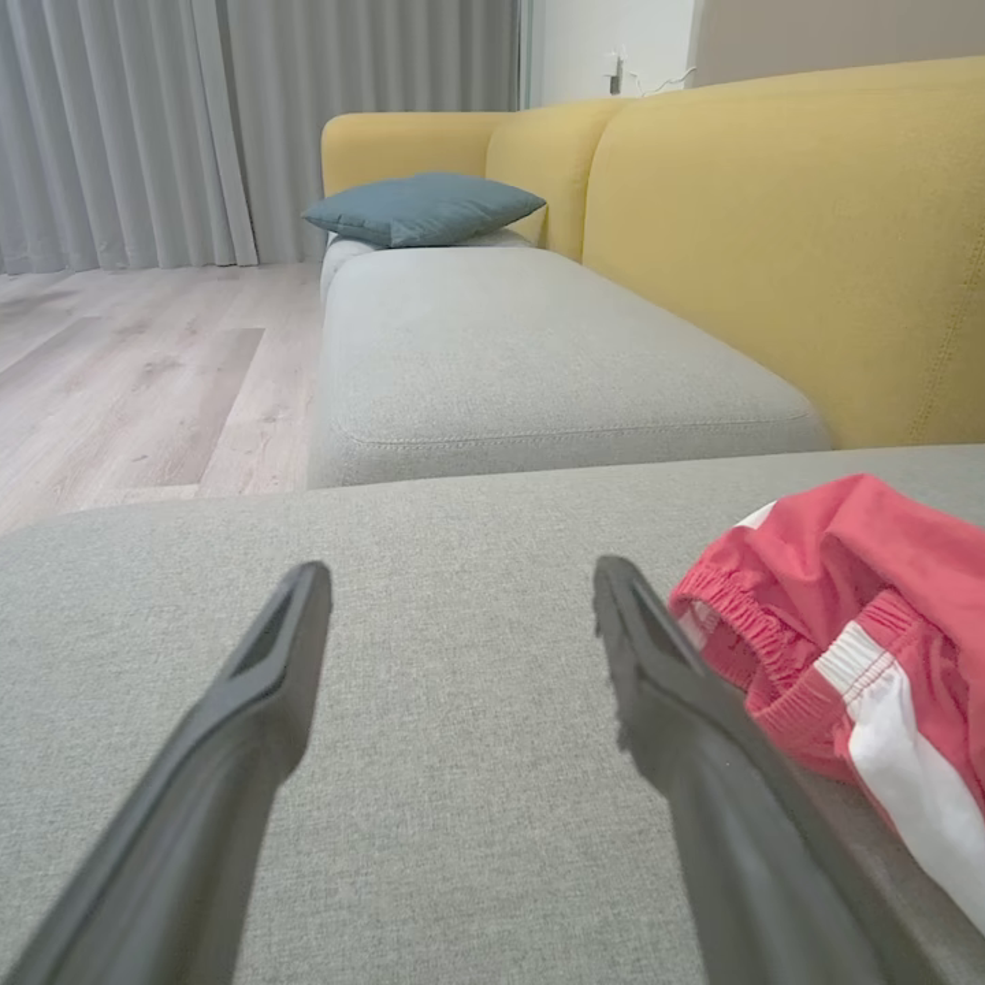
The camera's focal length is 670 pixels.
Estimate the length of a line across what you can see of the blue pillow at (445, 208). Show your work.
True span ≈ 64.8 cm
Edge pixels: (304, 213), (542, 205)
Span in the image = √((542 − 304)² + (213 − 205)²) = 238 px
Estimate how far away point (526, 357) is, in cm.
76.6
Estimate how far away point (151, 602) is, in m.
0.361
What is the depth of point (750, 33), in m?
1.384
